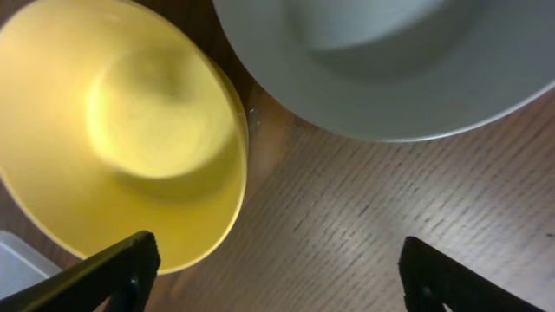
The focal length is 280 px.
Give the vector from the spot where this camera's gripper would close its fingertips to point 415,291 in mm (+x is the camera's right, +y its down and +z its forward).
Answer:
(41, 5, -14)

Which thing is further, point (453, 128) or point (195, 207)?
point (195, 207)

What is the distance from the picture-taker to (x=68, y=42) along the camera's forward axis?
0.413 ft

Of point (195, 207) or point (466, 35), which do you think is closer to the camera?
point (466, 35)

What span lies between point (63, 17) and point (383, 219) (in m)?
0.175

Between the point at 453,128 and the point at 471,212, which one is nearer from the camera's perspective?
the point at 453,128

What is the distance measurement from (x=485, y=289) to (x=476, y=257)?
11.3 cm

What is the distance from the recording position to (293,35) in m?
0.132

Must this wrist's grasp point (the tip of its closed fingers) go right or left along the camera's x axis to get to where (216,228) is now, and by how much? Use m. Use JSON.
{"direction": "left", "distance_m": 0.027}

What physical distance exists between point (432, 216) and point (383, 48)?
90mm

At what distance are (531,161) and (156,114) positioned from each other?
0.623 feet

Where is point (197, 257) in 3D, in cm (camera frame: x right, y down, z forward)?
(-3.4, 4.5, 12.3)

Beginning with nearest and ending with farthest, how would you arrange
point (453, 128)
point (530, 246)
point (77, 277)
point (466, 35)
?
point (77, 277) → point (453, 128) → point (466, 35) → point (530, 246)

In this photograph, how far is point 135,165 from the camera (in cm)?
16.7

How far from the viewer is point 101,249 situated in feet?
0.458

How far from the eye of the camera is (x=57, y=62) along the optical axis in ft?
0.435

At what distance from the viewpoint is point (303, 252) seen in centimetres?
16.8

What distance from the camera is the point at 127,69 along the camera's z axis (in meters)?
0.151

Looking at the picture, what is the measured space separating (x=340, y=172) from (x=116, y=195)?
0.419ft

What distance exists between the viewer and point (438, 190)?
143 mm

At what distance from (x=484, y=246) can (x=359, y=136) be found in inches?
4.41

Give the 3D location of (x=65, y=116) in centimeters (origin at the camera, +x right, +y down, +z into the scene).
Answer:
(-11.4, -2.1, 15.1)

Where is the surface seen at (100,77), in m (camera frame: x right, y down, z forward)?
(-0.095, -0.042, 0.152)

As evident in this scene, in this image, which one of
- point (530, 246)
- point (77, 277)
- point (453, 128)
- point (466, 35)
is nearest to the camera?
point (77, 277)

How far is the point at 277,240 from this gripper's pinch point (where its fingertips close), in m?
0.076

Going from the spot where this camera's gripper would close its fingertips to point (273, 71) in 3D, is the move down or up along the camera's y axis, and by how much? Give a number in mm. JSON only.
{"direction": "up", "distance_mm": 66}

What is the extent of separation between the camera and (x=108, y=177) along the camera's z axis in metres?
0.164
